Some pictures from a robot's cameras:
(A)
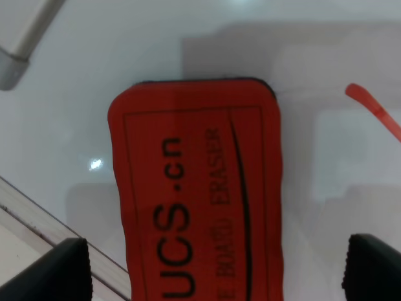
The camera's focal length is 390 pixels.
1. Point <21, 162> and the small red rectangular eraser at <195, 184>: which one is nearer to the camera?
small red rectangular eraser at <195, 184>
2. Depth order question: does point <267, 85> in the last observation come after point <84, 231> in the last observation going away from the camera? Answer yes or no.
no
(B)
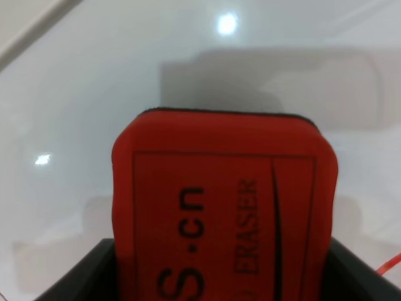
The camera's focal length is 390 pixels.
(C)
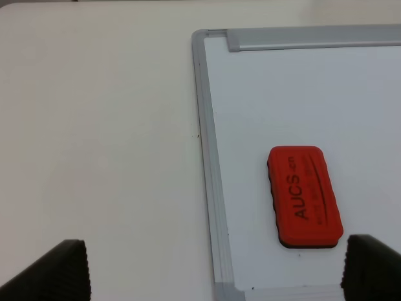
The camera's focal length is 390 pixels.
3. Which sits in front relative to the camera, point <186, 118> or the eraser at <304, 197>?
eraser at <304, 197>
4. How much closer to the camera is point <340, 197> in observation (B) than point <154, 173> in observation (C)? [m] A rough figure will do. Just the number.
0.22
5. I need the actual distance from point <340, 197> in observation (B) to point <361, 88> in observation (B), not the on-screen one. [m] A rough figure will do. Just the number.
0.04
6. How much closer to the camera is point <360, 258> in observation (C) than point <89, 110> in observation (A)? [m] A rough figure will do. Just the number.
0.05
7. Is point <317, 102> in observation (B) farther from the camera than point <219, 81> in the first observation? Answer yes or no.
yes
